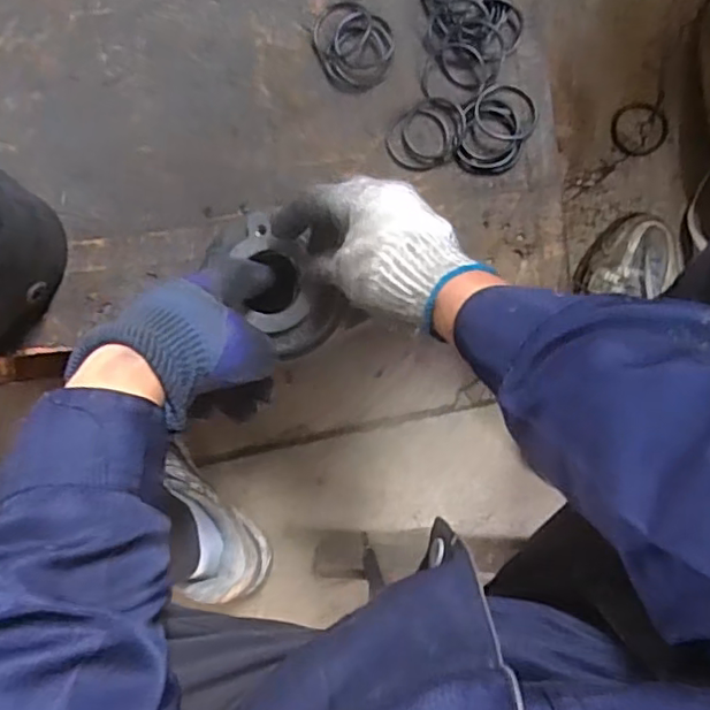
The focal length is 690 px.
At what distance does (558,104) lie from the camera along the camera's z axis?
700 millimetres

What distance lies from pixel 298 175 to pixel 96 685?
445 mm

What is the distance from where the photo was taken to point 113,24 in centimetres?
61.0

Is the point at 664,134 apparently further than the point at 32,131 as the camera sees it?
Yes

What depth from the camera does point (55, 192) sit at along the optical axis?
62.0cm

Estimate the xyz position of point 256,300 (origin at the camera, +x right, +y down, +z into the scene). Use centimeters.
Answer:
(-7.1, -3.9, 50.1)

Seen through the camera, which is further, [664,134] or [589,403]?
[664,134]

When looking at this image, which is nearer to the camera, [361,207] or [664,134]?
[361,207]

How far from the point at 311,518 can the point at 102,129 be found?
42.3 centimetres

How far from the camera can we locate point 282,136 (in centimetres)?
60.8

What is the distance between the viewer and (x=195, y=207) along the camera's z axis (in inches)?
24.04

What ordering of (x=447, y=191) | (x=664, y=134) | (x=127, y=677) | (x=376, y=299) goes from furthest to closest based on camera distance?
(x=664, y=134), (x=447, y=191), (x=376, y=299), (x=127, y=677)

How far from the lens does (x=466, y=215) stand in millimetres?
579

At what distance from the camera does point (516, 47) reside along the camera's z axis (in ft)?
1.897

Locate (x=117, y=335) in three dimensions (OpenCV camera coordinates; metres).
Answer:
(-0.119, -0.010, 0.348)

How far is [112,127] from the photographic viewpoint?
0.614 meters

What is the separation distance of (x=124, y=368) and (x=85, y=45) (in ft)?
1.361

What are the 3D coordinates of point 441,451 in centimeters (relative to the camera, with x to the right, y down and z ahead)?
(8.8, 9.8, 69.9)

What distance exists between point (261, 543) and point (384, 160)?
0.386m

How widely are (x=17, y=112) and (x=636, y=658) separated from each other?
2.095 ft

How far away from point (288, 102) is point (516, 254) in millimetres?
239

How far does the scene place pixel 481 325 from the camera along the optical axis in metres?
0.353

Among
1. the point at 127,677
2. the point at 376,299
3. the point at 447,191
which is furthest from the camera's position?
the point at 447,191
